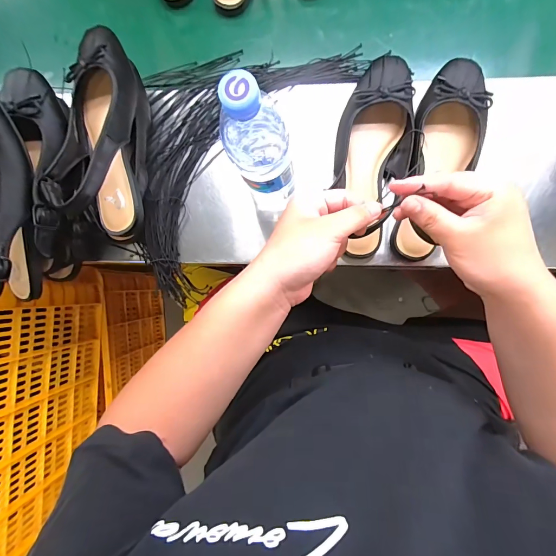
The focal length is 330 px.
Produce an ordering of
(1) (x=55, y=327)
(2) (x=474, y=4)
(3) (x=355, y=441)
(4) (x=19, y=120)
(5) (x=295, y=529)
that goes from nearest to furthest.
(5) (x=295, y=529), (3) (x=355, y=441), (4) (x=19, y=120), (2) (x=474, y=4), (1) (x=55, y=327)

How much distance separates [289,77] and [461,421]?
0.462 m

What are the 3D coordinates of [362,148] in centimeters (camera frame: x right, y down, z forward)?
(10.9, -16.8, 42.6)

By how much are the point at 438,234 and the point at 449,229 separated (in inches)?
0.40

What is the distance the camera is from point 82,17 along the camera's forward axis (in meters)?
0.469

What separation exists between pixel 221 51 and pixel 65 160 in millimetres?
281

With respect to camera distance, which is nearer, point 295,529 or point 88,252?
point 295,529

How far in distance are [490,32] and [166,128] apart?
461 mm

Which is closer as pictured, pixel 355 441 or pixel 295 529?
pixel 295 529

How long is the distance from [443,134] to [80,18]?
52.8cm

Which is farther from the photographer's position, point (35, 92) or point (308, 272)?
point (35, 92)

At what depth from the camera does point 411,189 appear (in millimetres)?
279

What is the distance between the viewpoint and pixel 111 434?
30.0 centimetres

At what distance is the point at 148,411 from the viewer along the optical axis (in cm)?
31.2

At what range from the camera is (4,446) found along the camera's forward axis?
2.016 ft

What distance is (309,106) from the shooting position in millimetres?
441

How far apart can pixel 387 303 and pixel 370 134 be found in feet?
2.937

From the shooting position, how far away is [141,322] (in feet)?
3.568

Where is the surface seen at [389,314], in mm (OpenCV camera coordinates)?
(417, 137, 1231)

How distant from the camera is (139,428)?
310 mm

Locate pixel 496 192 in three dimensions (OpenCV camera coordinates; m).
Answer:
(0.175, -0.068, 0.263)

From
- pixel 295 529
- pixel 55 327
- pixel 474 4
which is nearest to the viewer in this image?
pixel 295 529

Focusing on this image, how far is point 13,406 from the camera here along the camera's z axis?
0.630 m
